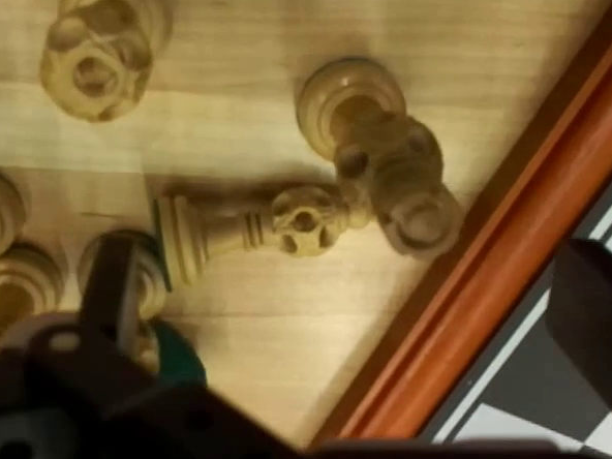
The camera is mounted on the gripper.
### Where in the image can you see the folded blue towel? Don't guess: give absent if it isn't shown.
absent

